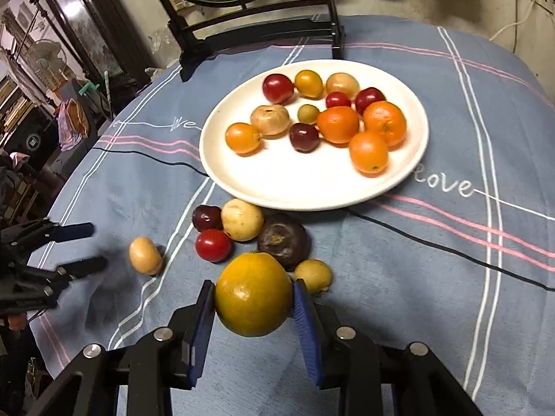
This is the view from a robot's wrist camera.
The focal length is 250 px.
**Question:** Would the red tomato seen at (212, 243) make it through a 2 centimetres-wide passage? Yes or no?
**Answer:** no

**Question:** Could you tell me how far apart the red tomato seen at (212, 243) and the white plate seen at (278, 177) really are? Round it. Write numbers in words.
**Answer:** nine centimetres

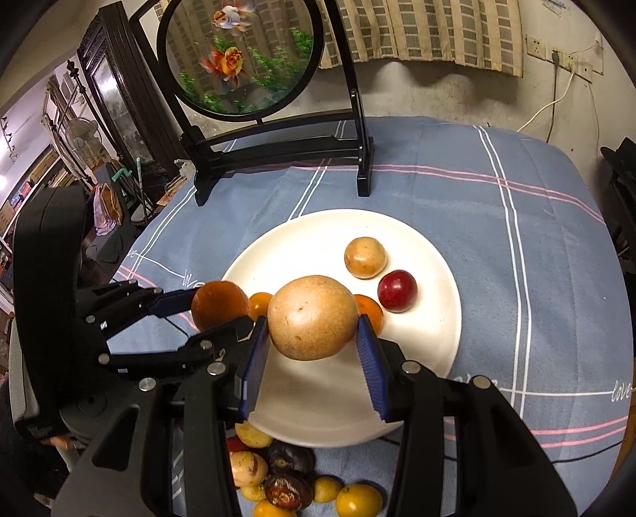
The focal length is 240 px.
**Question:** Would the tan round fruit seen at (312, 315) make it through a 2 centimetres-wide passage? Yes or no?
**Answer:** no

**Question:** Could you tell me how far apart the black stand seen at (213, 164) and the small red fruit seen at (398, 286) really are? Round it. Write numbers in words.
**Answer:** forty-six centimetres

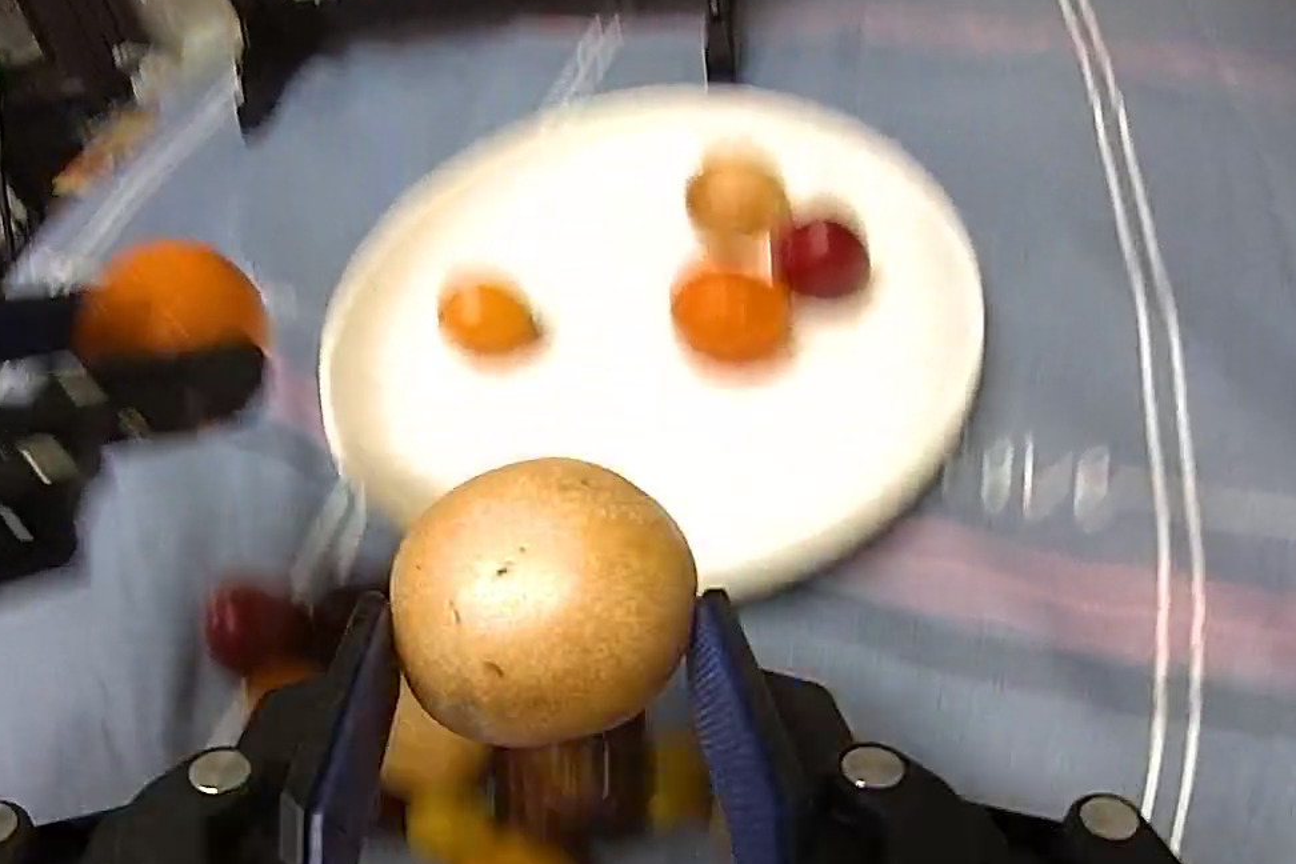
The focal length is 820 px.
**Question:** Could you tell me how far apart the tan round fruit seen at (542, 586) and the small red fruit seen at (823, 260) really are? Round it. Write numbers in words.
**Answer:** twenty-two centimetres

